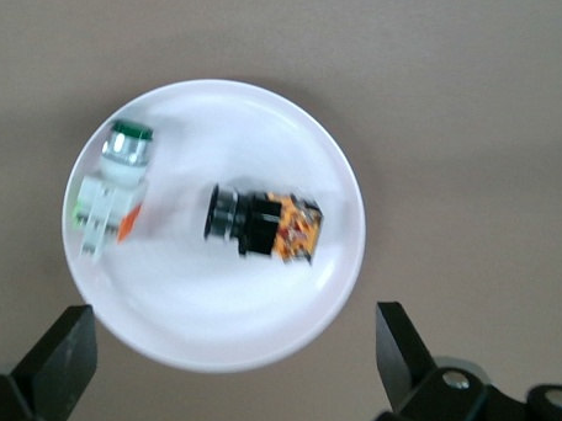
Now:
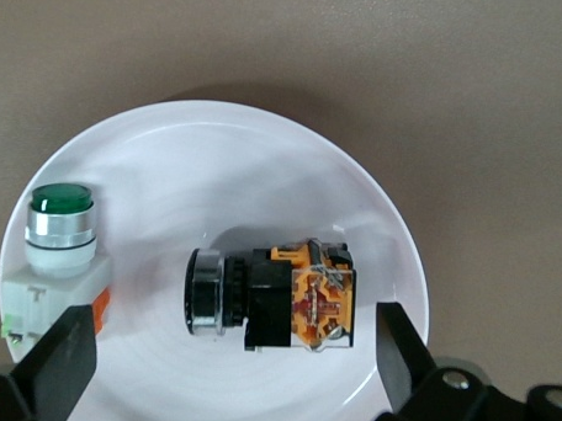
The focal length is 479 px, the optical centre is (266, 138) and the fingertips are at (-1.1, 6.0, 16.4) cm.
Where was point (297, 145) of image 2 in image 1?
[299, 128]
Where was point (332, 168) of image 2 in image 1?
[318, 148]
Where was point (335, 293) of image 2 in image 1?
[307, 227]
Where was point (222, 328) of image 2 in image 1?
[228, 238]
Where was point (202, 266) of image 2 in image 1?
[222, 194]
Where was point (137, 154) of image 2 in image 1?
[186, 112]
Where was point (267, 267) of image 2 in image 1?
[266, 203]
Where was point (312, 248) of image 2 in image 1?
[293, 198]
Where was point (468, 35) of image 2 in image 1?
[421, 82]
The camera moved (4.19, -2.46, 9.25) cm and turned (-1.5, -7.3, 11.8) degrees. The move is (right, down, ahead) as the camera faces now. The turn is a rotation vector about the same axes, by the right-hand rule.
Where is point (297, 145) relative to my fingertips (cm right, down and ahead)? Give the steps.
In image 1: (299, 128)
Lens distortion: small
With the camera's turn undone = (299, 128) rotated by (1.5, 7.3, -11.8) degrees = (357, 102)
Shift in x = 357 - 297 = 60 px
Pixels from centre = 357 - 266 = 91 px
Depth = (focal length × move right - pixels from centre × move ahead) / shift = (479 × 4.19 - 91 × 9.25) / 60 = (2007.01 - 841.75) / 60 = 1165.26 / 60 = 19.4 cm
Right of the camera = (x - centre x) × depth / focal length = (297 - 266) × 19.4 / 479 = 1.3 cm
Down from the camera = (y - centre y) × depth / focal length = (145 - 138) × 19.4 / 479 = 0.3 cm
Offset = (right, down, depth) - fingertips = (1.3, 0.3, 19.4) - (-1.1, 6.0, 16.4) = (2.4, -5.7, 3.0) cm
Would the fingertips close on that exact spot? no
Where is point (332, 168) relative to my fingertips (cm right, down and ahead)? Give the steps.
In image 1: (318, 148)
Lens distortion: small
With the camera's turn undone = (318, 148) rotated by (1.5, 7.3, -11.8) degrees = (380, 118)
Shift in y = 118 - 168 = -50 px
Pixels from centre = 118 - 138 = -20 px
Depth = (focal length × move down - pixels from centre × move ahead) / shift = (479 × (-2.46) - (-20) × 9.25) / (-50) = (-1178.34 - (-185)) / (-50) = -993.34 / (-50) = 19.9 cm
Right of the camera = (x - centre x) × depth / focal length = (332 - 266) × 19.9 / 479 = 2.7 cm
Down from the camera = (y - centre y) × depth / focal length = (168 - 138) × 19.9 / 479 = 1.2 cm
Offset = (right, down, depth) - fingertips = (2.7, 1.2, 19.9) - (-1.1, 6.0, 16.4) = (3.8, -4.8, 3.5) cm
Would the fingertips close on that exact spot? no
